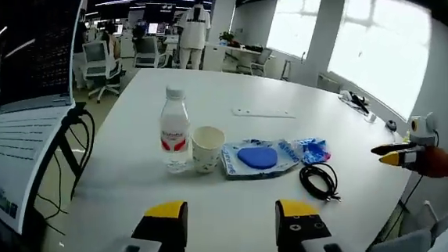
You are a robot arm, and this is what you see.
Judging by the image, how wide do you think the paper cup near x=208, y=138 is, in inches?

2.1 in

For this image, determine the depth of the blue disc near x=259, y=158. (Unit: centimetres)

39.7 cm

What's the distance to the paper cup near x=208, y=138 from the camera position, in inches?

13.7 in

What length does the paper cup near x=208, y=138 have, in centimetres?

9.7 cm

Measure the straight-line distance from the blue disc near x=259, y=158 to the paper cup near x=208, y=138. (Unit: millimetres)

136 mm

